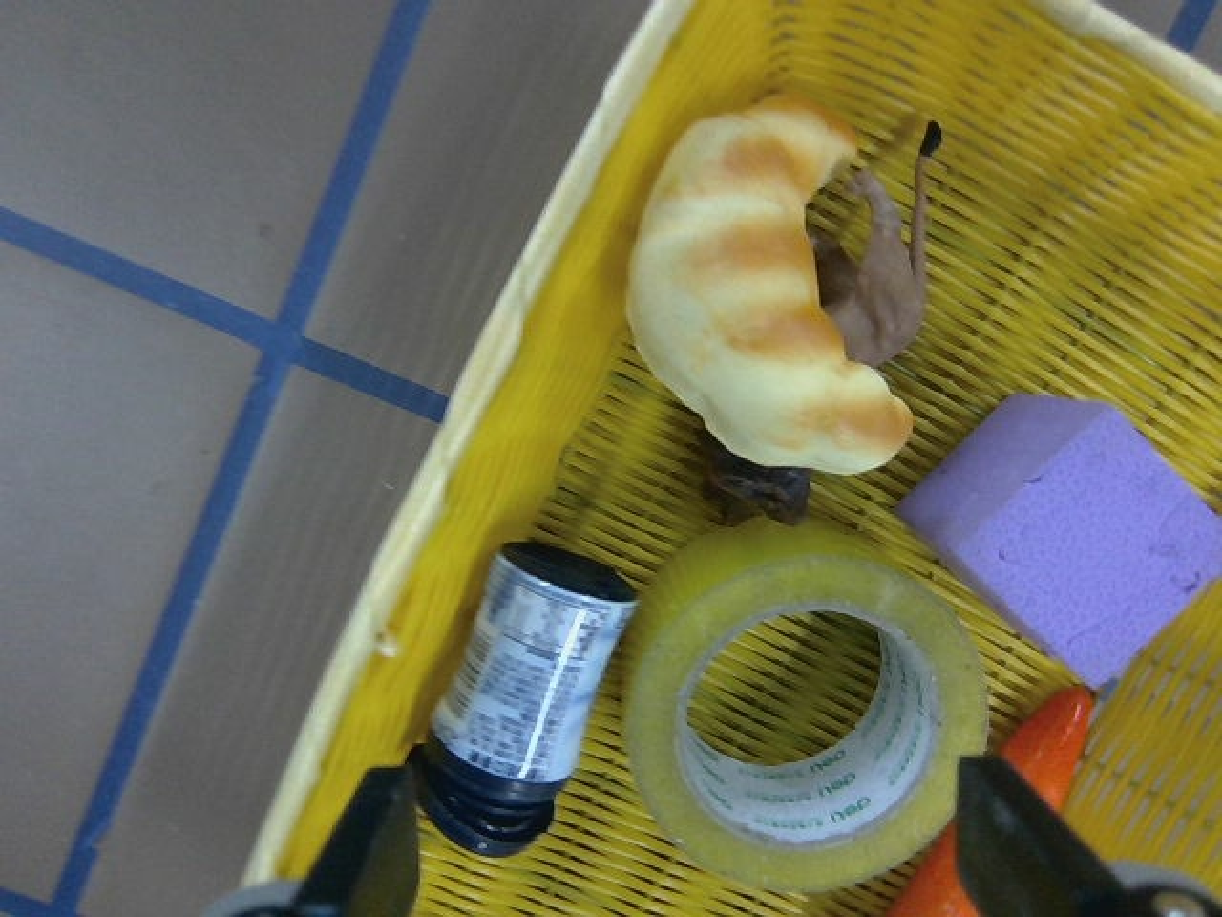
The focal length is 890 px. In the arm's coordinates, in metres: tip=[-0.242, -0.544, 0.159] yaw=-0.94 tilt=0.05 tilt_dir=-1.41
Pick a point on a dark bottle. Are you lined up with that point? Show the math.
Dark bottle: pixel (527, 686)
Going straight down, the gripper lands at: (636, 588)
Gap right in the picture ≈ -0.034 m
Gap up in the picture ≈ -0.023 m
Picture right, in the arm's axes = (cos(yaw), sin(yaw)) = (cos(-0.94), sin(-0.94)) = (0.590, -0.808)
Picture up, in the arm's axes = (-sin(yaw), cos(yaw)) = (0.808, 0.590)
Move = gap right · picture right + gap up · picture up = -0.034 · (0.590, -0.808) + (-0.023) · (0.808, 0.590) = (-0.039, 0.014) m
Target = tip + move = (-0.242, -0.544) + (-0.039, 0.014) = (-0.281, -0.530) m
Distance to move = √((-0.039)² + 0.014²) = 0.041 m
Lined up (within 0.02 m)? 0.041 ≥ 0.02, so no
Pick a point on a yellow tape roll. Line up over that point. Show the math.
Yellow tape roll: pixel (669, 658)
Going straight down, the gripper lands at: (636, 588)
Gap right in the picture ≈ 0.008 m
Gap up in the picture ≈ -0.017 m
Picture right, in the arm's axes = (cos(yaw), sin(yaw)) = (cos(-0.94), sin(-0.94)) = (0.590, -0.808)
Picture up, in the arm's axes = (-sin(yaw), cos(yaw)) = (0.808, 0.590)
Move = gap right · picture right + gap up · picture up = 0.008 · (0.590, -0.808) + (-0.017) · (0.808, 0.590) = (-0.009, -0.016) m
Target = tip + move = (-0.242, -0.544) + (-0.009, -0.016) = (-0.251, -0.560) m
Distance to move = √((-0.009)² + (-0.016)²) = 0.018 m
Lined up to begin with (within 0.02 m)? 0.018 < 0.02, so yes
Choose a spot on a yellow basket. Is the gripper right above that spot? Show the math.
Yellow basket: pixel (514, 363)
Going straight down, the gripper lands at: (636, 588)
Gap right in the picture ≈ -0.034 m
Gap up in the picture ≈ 0.073 m
Picture right, in the arm's axes = (cos(yaw), sin(yaw)) = (cos(-0.94), sin(-0.94)) = (0.590, -0.808)
Picture up, in the arm's axes = (-sin(yaw), cos(yaw)) = (0.808, 0.590)
Move = gap right · picture right + gap up · picture up = -0.034 · (0.590, -0.808) + 0.073 · (0.808, 0.590) = (0.039, 0.071) m
Target = tip + move = (-0.242, -0.544) + (0.039, 0.071) = (-0.203, -0.473) m
Distance to move = √(0.039² + 0.071²) = 0.081 m
Lined up (within 0.02 m)? 0.081 ≥ 0.02, so no
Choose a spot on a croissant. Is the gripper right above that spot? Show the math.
Croissant: pixel (755, 287)
Going straight down, the gripper lands at: (636, 588)
Gap right in the picture ≈ 0.029 m
Gap up in the picture ≈ 0.091 m
Picture right, in the arm's axes = (cos(yaw), sin(yaw)) = (cos(-0.94), sin(-0.94)) = (0.590, -0.808)
Picture up, in the arm's axes = (-sin(yaw), cos(yaw)) = (0.808, 0.590)
Move = gap right · picture right + gap up · picture up = 0.029 · (0.590, -0.808) + 0.091 · (0.808, 0.590) = (0.091, 0.030) m
Target = tip + move = (-0.242, -0.544) + (0.091, 0.030) = (-0.151, -0.514) m
Distance to move = √(0.091² + 0.030²) = 0.096 m
Lined up (within 0.02 m)? 0.096 ≥ 0.02, so no
